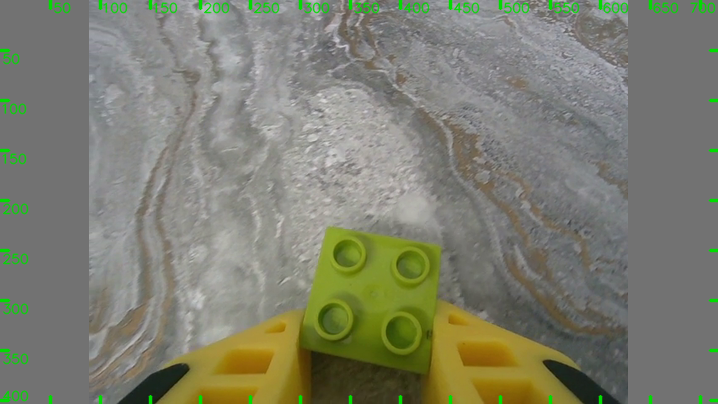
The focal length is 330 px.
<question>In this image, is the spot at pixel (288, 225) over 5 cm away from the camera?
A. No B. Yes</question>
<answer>B. Yes</answer>
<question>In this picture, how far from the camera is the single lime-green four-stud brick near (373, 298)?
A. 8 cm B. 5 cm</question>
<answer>A. 8 cm</answer>
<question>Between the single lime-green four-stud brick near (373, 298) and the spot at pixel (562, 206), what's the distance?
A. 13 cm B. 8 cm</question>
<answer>B. 8 cm</answer>
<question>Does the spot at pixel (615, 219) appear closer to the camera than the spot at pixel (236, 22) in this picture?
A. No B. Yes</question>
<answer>B. Yes</answer>
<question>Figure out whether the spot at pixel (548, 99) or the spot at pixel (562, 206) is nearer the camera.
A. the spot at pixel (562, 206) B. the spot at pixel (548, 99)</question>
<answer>A. the spot at pixel (562, 206)</answer>
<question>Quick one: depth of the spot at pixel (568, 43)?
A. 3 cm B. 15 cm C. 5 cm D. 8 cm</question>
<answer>B. 15 cm</answer>
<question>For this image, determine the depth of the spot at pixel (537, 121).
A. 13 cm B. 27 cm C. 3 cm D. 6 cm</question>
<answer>A. 13 cm</answer>
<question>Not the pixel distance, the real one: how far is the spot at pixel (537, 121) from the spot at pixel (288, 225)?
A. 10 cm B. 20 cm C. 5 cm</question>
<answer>A. 10 cm</answer>
